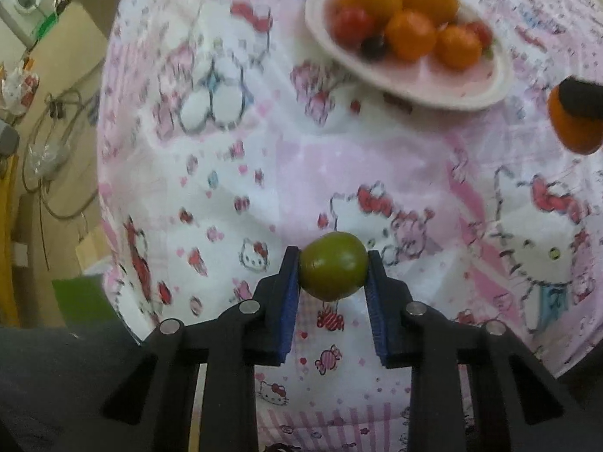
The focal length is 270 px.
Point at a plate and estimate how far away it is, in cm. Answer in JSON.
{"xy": [422, 82], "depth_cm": 19.8}
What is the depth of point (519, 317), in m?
0.134
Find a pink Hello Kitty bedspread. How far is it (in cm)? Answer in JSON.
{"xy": [239, 146], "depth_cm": 15.5}
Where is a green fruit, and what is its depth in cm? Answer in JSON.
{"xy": [335, 260], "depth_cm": 10.5}
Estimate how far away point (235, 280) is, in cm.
13.4
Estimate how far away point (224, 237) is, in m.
0.140
